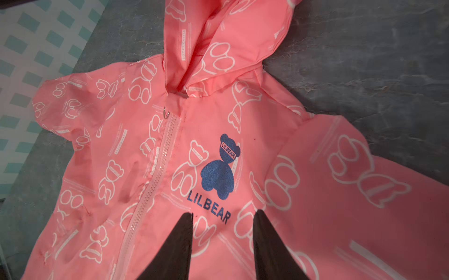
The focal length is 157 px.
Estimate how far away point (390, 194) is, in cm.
12.7
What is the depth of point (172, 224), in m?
0.203
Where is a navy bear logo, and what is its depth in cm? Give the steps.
Location: (218, 170)
Endpoints: (211, 190), (237, 145)
Apparent size = sqrt((237 - 211)**2 + (190 - 145)**2) = 52 px
True size ~ 6.1 cm
Depth = focal length * true size / apparent size = 157 * 6.1 / 52 = 18.4 cm
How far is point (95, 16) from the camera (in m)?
0.494
